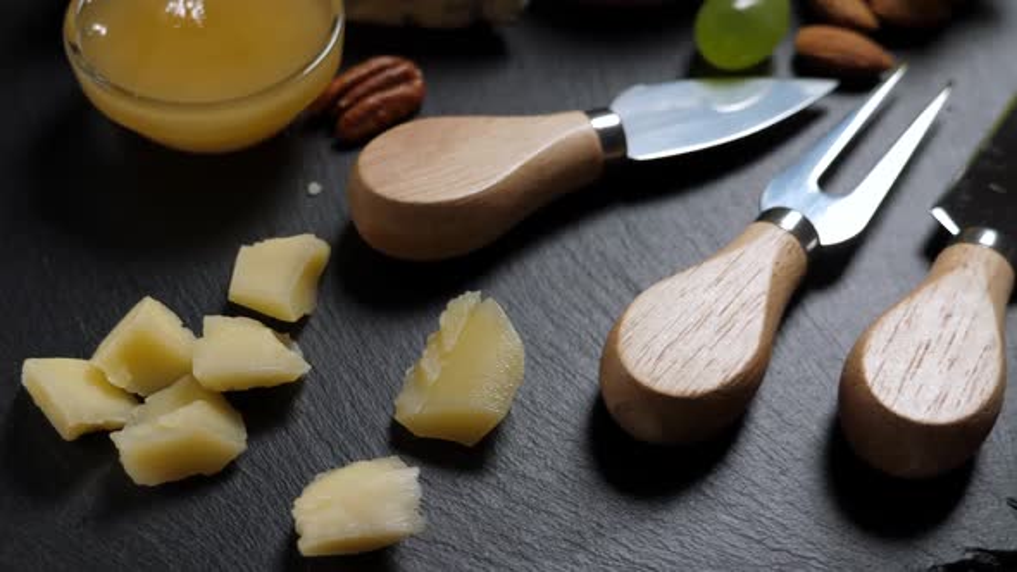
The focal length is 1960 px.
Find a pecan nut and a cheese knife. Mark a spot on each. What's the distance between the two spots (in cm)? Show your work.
Pecan nut: pixel (373, 97), depth ~ 49.9 cm
Cheese knife: pixel (540, 159), depth ~ 47.1 cm
Gap in the image plane ~ 4.6 cm
Depth gap = 49.9 - 47.1 = 2.8 cm
Straight-line distance = sqrt(gap in the image plane**2 + depth gap**2) = sqrt(4.6**2 + 2.8**2) = 5.4 cm
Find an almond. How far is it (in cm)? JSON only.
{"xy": [842, 52], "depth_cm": 51.5}
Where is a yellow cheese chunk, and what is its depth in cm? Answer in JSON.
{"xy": [464, 374], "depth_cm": 43.3}
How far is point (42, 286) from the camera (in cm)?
46.7
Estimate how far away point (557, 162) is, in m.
0.474
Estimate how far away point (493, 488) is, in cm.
43.4
